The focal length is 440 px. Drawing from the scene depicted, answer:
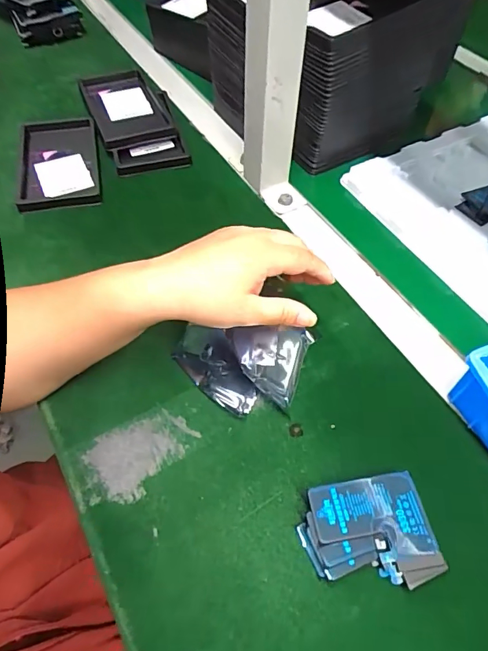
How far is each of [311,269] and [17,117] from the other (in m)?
0.488

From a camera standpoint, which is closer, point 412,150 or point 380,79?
point 380,79

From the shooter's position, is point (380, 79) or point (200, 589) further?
point (380, 79)

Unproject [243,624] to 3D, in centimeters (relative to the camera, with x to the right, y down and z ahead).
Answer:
(0.0, 19.1, 27.9)

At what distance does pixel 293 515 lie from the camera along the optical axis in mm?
317

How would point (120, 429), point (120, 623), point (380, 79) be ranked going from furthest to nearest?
point (380, 79) > point (120, 429) > point (120, 623)

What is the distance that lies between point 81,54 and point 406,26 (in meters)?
0.515

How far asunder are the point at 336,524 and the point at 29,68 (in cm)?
76.6

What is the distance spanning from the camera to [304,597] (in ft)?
0.944

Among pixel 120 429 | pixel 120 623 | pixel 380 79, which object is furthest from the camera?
pixel 380 79

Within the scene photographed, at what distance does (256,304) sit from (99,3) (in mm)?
825

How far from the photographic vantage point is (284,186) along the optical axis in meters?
0.515

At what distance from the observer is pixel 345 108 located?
0.489 meters

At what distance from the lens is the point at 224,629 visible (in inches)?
10.91

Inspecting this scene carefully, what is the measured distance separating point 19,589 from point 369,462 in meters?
0.248

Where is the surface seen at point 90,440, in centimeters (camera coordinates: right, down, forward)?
(-12.1, 9.1, 34.4)

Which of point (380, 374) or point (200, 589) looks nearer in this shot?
point (200, 589)

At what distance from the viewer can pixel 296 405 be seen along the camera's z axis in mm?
363

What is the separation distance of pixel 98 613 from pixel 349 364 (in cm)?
26.8

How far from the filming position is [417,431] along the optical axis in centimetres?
35.3

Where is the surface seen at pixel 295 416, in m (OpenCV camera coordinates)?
(0.042, 0.075, 0.360)

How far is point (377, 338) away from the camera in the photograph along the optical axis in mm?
403

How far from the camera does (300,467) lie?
1.106 feet
